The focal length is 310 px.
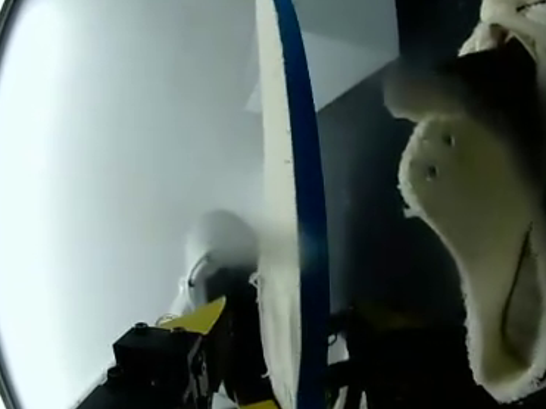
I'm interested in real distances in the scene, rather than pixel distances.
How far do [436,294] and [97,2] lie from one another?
1968mm

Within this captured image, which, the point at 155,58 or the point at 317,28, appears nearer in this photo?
the point at 317,28

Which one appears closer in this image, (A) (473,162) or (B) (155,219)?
(A) (473,162)

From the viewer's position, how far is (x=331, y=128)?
0.526 m

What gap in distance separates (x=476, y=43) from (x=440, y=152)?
0.187 ft

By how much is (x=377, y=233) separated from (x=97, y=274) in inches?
60.44

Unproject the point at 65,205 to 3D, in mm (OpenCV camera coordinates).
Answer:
(-1091, 14, 1377)

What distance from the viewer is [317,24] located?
0.295 m

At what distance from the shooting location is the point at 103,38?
1320 millimetres

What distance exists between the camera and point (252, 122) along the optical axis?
1490 mm

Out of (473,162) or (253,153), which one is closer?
(473,162)

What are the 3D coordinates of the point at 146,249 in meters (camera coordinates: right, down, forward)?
(-0.635, 0.226, 1.465)

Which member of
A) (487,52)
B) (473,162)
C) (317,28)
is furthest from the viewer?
(317,28)

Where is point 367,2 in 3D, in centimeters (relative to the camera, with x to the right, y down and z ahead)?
(10.9, -24.2, 30.4)

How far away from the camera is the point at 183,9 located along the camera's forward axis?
1357 mm

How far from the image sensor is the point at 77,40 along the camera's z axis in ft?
4.253

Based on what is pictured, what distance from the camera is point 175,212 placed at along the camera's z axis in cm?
147.3

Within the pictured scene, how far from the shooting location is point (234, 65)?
1.441 meters

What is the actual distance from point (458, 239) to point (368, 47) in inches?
10.22

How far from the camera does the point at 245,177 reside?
151.0 centimetres

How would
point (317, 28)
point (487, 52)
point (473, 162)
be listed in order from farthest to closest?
point (317, 28) > point (473, 162) > point (487, 52)

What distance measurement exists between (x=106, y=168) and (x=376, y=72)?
55.67 inches

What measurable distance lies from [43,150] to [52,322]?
970 mm
